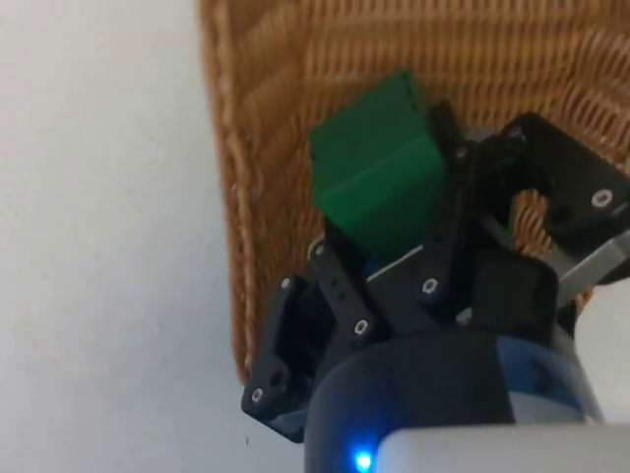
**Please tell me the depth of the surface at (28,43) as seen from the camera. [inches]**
11.2 inches

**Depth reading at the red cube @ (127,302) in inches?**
Not in this picture

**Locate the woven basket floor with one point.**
(296,59)

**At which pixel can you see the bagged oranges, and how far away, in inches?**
Not in frame

